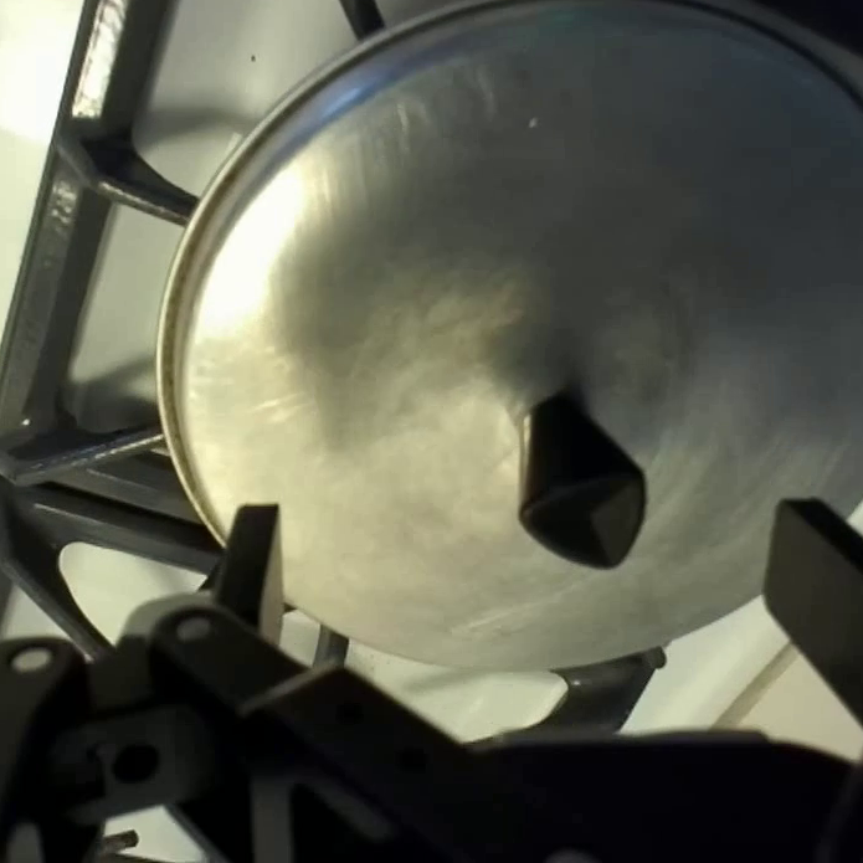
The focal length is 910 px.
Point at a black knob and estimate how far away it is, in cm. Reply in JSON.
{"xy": [585, 477], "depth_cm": 15.5}
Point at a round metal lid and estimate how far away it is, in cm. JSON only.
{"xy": [430, 280], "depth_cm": 17.1}
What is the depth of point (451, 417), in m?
0.184
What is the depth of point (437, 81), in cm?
15.4
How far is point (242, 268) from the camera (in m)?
0.172
